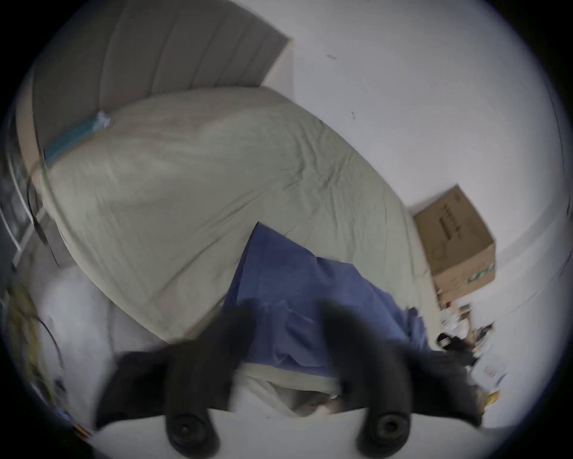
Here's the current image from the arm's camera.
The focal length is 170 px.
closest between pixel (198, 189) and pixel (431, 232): pixel (198, 189)
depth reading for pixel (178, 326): 123 millimetres
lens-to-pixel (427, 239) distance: 943 millimetres
